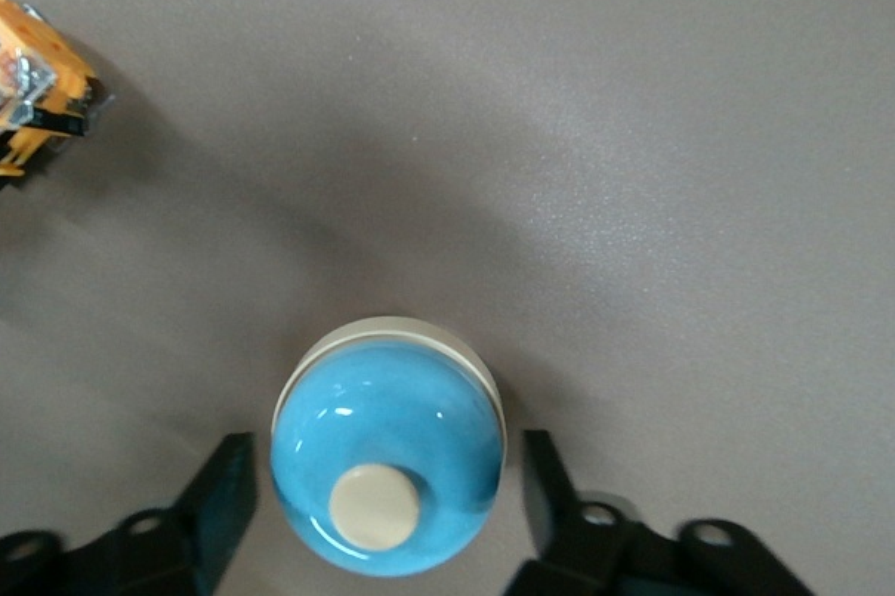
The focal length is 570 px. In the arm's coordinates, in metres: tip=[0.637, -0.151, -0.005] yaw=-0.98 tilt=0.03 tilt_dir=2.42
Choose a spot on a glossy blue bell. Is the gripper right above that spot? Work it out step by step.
Glossy blue bell: at (389, 456)
Where the gripper would land: (387, 451)
Offset right in the image ≈ 0.004 m
Offset up in the image ≈ 0.017 m
Image right, in the arm's axes = (cos(yaw), sin(yaw)) = (cos(-0.98), sin(-0.98)) = (0.557, -0.830)
Image up, in the arm's axes = (-sin(yaw), cos(yaw)) = (0.830, 0.557)
Move = offset right × image right + offset up × image up = 0.004 × (0.557, -0.830) + 0.017 × (0.830, 0.557) = (0.016, 0.006) m
Target = tip + move = (0.637, -0.151) + (0.016, 0.006) = (0.653, -0.145) m
Distance to move = √(0.016² + 0.006²) = 0.017 m
Lined up (within 0.02 m)? 0.017 < 0.02, so yes
